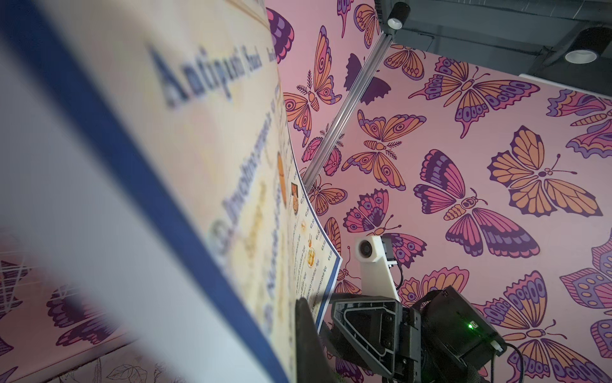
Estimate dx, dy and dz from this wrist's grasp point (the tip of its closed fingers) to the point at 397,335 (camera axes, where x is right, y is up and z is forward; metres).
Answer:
(0.105, -0.092, 0.126)

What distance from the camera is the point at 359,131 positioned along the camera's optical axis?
72.4cm

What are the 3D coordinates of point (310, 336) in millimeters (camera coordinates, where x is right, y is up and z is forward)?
(5, -46, 70)

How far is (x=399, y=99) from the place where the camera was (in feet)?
2.22

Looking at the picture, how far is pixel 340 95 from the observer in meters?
0.69

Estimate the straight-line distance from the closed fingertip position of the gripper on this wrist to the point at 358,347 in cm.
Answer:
15.3

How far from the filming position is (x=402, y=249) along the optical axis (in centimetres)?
62.5

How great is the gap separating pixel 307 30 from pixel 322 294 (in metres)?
0.50

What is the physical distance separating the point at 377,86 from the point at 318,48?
0.29 meters

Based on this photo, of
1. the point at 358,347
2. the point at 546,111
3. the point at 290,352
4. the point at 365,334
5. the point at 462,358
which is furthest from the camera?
the point at 546,111

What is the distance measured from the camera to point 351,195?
2.338 feet

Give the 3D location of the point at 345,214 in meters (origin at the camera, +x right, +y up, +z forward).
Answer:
(0.164, -0.083, 0.715)

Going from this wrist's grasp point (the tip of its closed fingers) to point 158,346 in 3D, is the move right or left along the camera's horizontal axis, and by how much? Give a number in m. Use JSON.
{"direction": "left", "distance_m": 0.024}

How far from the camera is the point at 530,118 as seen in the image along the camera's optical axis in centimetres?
52.9

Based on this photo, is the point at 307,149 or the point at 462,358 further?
the point at 307,149

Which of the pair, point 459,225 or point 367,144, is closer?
point 459,225

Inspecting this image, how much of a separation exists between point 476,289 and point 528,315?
9.8 centimetres

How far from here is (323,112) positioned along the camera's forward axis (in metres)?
0.66

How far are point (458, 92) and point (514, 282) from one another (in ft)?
1.56

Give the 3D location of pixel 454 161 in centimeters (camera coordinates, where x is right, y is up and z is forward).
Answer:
(43.7, 6.8, 59.2)

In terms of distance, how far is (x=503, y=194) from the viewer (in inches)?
21.10

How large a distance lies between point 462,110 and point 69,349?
102.2 cm

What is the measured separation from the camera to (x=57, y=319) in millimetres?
353

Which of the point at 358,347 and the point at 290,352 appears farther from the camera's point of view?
the point at 358,347

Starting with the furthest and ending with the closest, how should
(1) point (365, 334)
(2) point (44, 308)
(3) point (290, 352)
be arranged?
(2) point (44, 308), (1) point (365, 334), (3) point (290, 352)

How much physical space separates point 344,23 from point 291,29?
0.645 ft

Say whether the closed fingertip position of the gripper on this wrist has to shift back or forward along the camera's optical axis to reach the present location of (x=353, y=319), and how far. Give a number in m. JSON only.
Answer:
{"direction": "forward", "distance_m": 0.136}
